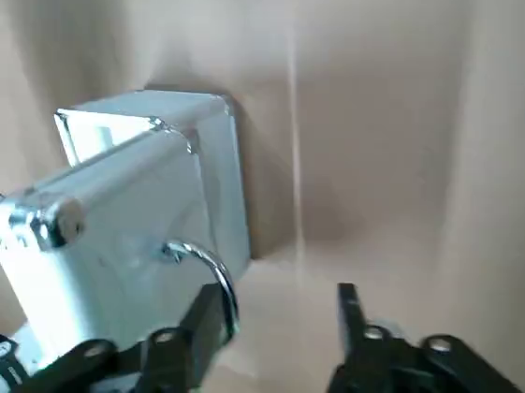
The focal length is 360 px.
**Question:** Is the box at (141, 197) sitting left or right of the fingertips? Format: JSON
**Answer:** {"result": "left"}

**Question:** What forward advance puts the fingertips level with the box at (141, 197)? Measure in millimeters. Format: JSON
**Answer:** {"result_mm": 117}

